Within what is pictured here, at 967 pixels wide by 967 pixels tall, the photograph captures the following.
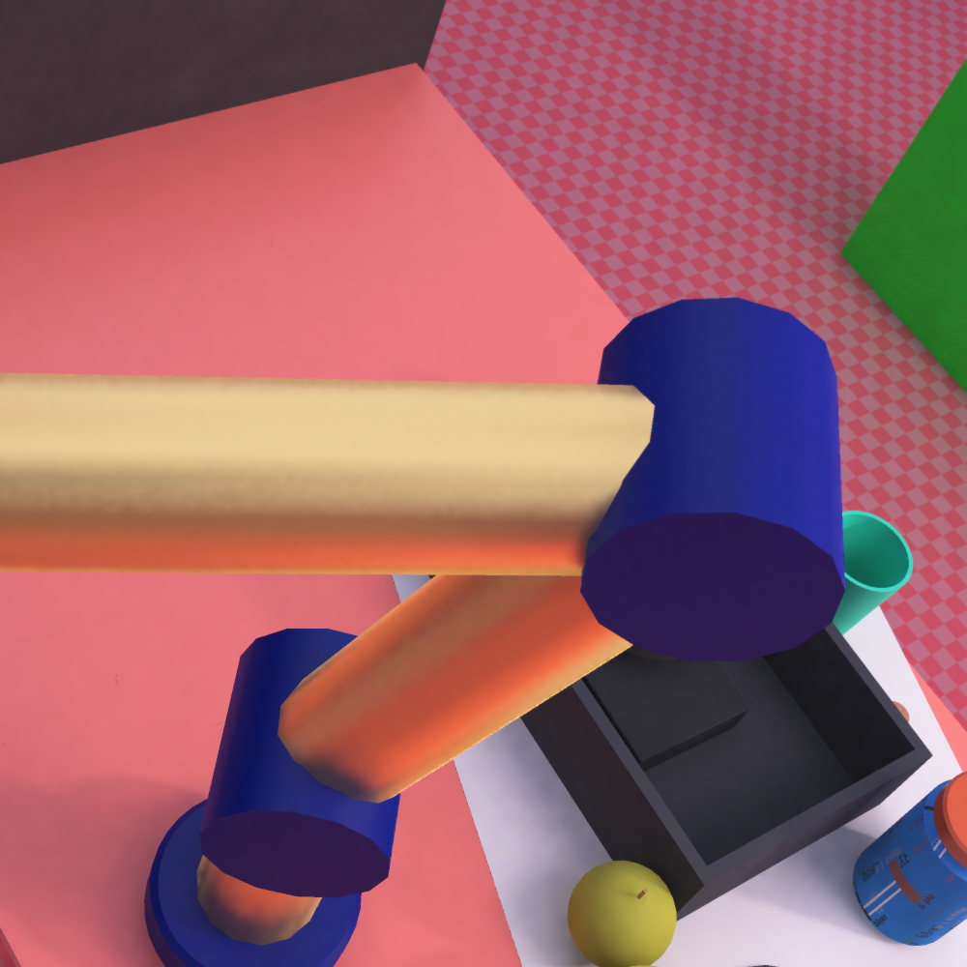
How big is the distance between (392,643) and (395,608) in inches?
1.04

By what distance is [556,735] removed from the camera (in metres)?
1.055

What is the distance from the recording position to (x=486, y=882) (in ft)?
3.322

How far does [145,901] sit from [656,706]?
0.351 m

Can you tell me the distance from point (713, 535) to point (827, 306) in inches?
79.30

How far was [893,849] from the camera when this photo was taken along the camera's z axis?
3.392 feet

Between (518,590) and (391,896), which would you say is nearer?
(518,590)

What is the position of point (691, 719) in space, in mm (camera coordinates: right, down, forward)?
(137, 155, 1085)

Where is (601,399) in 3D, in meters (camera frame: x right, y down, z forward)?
(0.042, -0.030, 0.584)

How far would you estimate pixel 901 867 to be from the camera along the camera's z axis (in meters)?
1.024

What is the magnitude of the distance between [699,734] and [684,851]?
0.122 metres

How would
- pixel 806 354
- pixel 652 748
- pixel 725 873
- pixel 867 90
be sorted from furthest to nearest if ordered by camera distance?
pixel 867 90 → pixel 652 748 → pixel 725 873 → pixel 806 354

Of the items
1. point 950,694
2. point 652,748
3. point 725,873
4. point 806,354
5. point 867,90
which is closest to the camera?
point 806,354

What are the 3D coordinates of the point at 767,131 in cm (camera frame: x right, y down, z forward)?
(46.6, -57.8, 270.9)

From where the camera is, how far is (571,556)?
1.910 ft

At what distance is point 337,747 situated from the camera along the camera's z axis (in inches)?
29.23

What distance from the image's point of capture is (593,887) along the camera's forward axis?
3.196 ft

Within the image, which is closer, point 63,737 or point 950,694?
point 63,737

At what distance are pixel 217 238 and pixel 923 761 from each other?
639mm

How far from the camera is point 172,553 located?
566mm

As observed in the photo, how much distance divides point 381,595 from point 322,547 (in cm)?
54.6

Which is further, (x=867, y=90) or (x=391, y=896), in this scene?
(x=867, y=90)

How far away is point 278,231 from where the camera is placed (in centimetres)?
128.2
